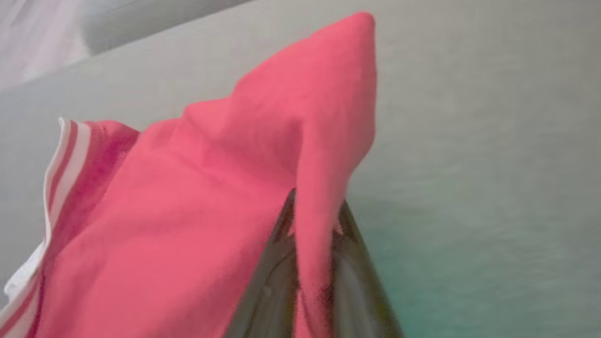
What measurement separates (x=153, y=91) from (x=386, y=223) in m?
0.23

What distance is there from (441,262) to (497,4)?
19.3cm

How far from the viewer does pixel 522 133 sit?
0.550ft

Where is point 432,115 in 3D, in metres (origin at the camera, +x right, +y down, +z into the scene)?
(0.081, -0.032, 0.189)

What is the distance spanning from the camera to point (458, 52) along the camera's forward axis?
8.13 inches

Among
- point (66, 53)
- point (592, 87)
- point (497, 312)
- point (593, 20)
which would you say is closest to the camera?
point (497, 312)

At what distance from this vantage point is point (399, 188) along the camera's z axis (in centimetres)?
17.4

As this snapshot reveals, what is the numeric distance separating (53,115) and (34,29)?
1598 millimetres

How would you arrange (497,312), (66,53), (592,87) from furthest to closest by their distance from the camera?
(66,53), (592,87), (497,312)

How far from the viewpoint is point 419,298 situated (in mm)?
147

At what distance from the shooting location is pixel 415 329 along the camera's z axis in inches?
5.62

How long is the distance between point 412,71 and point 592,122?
104 mm

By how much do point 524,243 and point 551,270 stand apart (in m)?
0.02

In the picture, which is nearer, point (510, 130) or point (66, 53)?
point (510, 130)

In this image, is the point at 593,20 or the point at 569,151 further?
the point at 593,20

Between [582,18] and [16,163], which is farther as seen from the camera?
[16,163]

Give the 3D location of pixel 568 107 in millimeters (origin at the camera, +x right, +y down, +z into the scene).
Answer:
(149, -35, 167)

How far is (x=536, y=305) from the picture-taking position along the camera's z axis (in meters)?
0.13

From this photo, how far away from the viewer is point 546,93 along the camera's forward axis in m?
0.17

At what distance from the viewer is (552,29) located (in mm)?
195

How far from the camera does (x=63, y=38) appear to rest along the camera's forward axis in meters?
1.29

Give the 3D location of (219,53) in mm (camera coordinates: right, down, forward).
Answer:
(-72, -102, 282)

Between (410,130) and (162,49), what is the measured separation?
0.857ft
